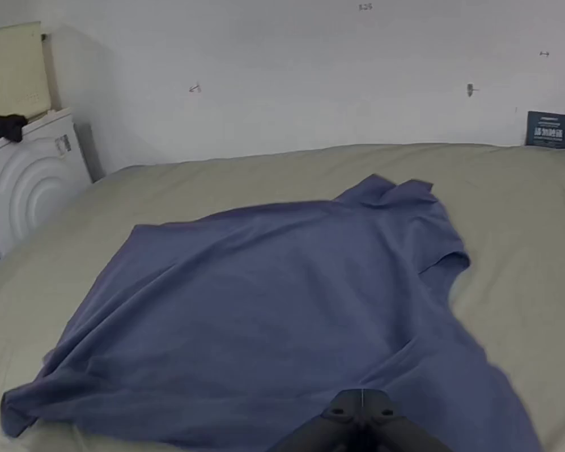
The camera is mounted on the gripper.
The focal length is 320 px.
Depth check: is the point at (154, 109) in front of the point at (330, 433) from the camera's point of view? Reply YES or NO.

NO

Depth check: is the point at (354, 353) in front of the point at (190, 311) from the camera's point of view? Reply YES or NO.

YES

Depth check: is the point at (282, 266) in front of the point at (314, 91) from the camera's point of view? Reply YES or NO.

YES

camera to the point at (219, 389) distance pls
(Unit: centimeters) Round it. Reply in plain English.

Roughly 30 centimeters from the viewpoint.

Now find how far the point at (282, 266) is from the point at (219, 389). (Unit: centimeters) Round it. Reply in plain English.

About 20 centimeters apart.

